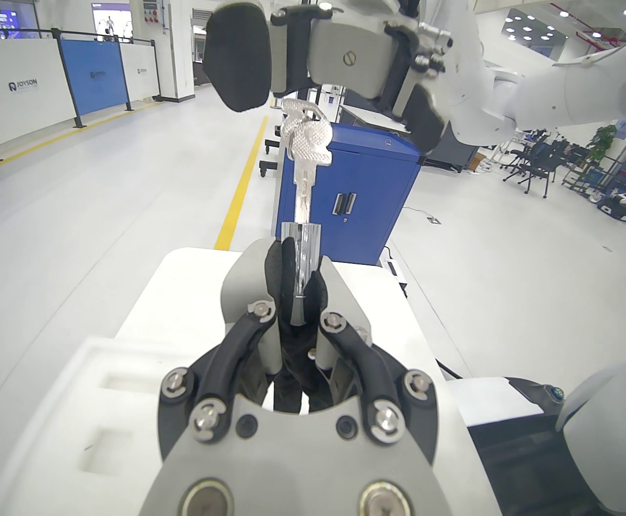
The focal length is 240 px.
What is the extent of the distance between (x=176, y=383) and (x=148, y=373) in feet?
1.112

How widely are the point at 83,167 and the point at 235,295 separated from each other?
3016 millimetres

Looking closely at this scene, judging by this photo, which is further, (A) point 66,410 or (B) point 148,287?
(B) point 148,287

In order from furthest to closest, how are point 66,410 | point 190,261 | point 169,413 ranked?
point 190,261 > point 66,410 > point 169,413

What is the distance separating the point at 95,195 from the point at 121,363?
2.088 meters

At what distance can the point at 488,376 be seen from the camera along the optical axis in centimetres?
114.7

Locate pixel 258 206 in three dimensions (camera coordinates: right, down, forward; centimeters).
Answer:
(-35.8, -48.0, 203.9)

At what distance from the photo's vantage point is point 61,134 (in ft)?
8.858

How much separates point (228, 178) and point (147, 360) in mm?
2332

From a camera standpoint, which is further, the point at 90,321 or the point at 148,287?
the point at 90,321

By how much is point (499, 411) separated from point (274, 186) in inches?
91.86

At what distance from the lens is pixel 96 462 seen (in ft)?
0.787

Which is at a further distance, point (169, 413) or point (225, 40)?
point (225, 40)

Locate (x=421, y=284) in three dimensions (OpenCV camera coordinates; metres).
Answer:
(0.869, 0.157, 1.651)

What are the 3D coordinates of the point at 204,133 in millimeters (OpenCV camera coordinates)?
(-1439, -1947, 3460)

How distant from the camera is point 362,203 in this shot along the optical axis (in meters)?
1.136

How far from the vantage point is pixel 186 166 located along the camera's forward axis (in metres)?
2.447

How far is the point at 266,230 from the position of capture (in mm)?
1787

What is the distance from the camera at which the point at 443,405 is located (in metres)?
0.387

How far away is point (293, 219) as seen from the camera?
1155mm

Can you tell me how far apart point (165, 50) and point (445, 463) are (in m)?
6.385

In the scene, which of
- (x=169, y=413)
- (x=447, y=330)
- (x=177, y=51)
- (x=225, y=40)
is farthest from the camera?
(x=177, y=51)

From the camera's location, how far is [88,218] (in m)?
1.547
